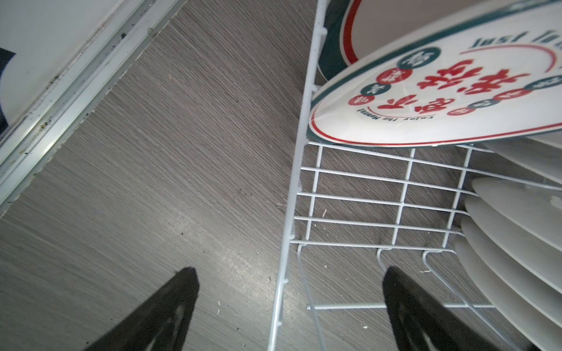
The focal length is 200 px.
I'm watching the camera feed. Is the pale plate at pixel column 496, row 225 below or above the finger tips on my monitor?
In the photo, the pale plate at pixel column 496, row 225 is above the finger tips.
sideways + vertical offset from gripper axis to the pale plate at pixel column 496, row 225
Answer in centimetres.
The in-plane displacement from the gripper axis to the pale plate at pixel column 496, row 225 amounts to 21.8 cm to the right and 5.3 cm down.
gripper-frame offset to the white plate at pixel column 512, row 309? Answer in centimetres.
You'd move 20.7 cm to the right, 10.1 cm down and 4.3 cm forward.
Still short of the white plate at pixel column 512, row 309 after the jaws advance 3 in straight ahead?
no
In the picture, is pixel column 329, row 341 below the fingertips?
Yes.
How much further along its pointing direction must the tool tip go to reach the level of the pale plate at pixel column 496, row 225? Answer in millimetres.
94 mm from the fingertips.
